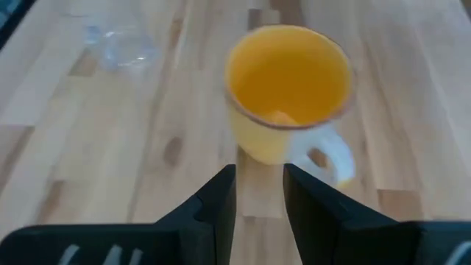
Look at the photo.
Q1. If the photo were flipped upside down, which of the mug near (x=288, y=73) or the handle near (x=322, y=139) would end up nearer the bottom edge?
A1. The mug

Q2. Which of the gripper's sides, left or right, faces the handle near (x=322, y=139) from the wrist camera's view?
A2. Right

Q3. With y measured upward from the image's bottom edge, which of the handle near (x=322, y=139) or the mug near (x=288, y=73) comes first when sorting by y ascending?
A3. The handle

